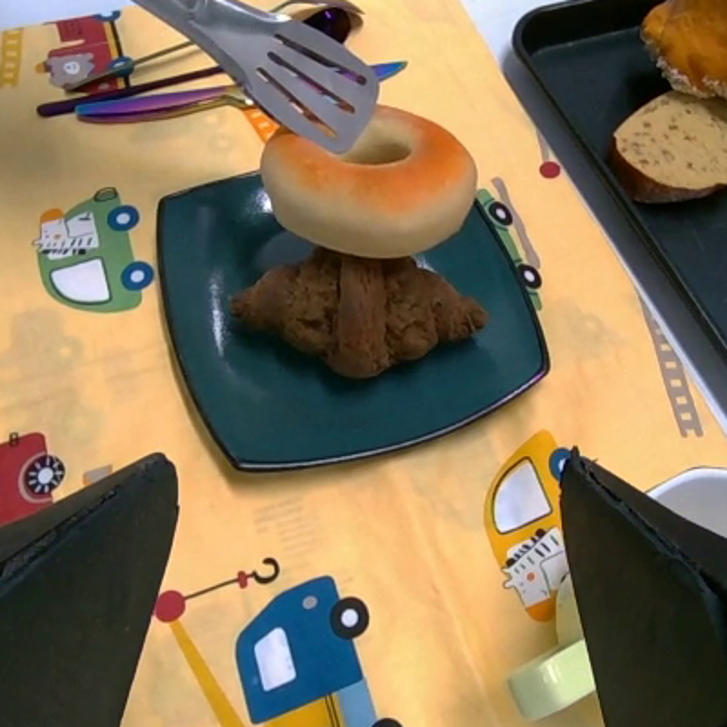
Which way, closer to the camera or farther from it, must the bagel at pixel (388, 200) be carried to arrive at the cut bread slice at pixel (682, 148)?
Farther.
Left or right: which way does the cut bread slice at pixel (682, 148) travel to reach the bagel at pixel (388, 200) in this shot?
Left.
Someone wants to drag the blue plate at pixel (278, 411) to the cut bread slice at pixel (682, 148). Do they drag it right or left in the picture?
Right.
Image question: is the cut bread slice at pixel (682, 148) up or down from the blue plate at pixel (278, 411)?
Up.
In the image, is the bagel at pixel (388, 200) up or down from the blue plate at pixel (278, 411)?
Up.
